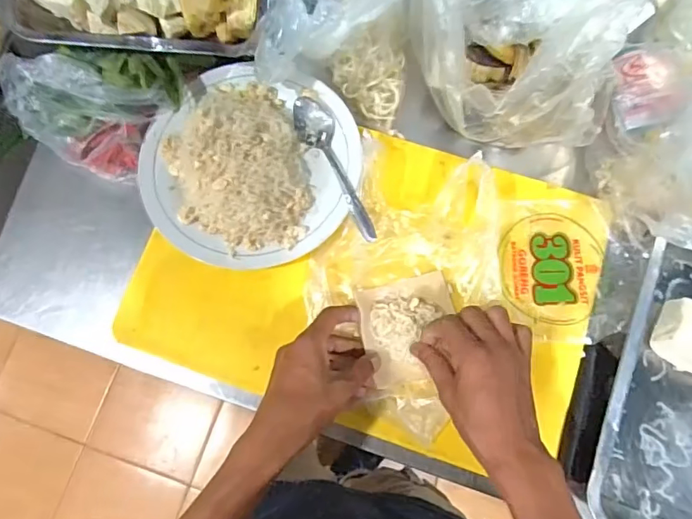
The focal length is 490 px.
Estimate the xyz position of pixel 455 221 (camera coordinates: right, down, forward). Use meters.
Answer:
(0.110, -0.038, 0.492)

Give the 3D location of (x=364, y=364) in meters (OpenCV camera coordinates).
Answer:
(0.017, 0.095, 0.442)

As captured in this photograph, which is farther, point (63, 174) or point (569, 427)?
point (63, 174)

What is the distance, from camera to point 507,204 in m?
0.50

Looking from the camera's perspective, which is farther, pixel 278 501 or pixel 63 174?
pixel 63 174

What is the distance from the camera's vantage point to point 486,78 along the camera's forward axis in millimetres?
523

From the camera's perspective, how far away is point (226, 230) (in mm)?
476

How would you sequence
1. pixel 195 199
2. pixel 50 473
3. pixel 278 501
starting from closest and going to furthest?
1. pixel 278 501
2. pixel 195 199
3. pixel 50 473

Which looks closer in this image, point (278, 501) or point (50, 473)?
point (278, 501)

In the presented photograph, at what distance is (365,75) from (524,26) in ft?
0.53

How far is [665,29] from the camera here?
20.67 inches

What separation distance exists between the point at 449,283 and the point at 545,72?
8.14 inches

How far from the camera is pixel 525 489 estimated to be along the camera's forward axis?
0.35 metres

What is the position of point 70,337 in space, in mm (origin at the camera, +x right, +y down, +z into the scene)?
(-270, 76, 482)

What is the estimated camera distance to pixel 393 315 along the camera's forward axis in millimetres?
468

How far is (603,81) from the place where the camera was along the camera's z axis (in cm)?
49.7

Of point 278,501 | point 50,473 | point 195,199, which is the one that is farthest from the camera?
point 50,473

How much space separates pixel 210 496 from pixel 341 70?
430mm

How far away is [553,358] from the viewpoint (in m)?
0.47

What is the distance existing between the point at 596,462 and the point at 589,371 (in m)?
0.08

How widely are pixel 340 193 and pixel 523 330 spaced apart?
215 mm

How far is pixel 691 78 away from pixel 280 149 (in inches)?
15.22

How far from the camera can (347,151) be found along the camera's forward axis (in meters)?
0.50
